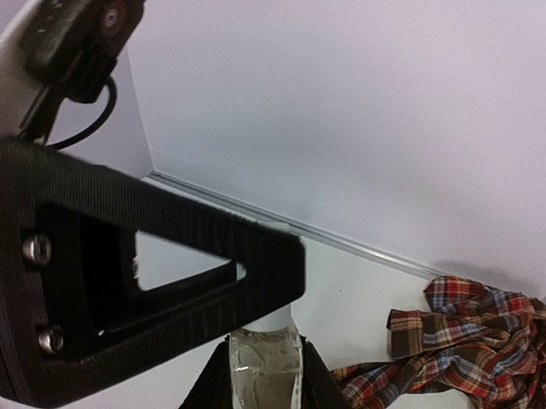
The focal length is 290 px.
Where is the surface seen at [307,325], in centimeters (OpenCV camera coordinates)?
(7.1, 21.2, 48.3)

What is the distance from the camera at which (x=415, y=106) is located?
0.423 metres

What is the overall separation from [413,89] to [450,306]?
1.243 feet

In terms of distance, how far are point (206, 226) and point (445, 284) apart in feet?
1.844

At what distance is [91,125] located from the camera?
2.034 ft

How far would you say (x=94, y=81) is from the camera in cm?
9.7

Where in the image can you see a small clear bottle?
(263, 375)

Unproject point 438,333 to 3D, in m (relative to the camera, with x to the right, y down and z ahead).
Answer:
(0.270, 0.203, 0.379)

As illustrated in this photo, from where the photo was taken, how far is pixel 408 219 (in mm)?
552

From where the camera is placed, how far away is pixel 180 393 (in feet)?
1.265

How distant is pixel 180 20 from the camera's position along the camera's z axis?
1.736 ft

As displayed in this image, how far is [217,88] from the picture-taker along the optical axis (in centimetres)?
59.4

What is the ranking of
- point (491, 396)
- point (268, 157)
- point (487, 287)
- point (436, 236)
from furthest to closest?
point (268, 157) > point (436, 236) > point (487, 287) > point (491, 396)

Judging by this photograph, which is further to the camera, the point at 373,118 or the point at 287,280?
the point at 373,118

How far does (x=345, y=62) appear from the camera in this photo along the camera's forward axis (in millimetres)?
439

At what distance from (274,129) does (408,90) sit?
27.7 cm

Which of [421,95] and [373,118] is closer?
[421,95]

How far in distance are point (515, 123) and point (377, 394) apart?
0.472m
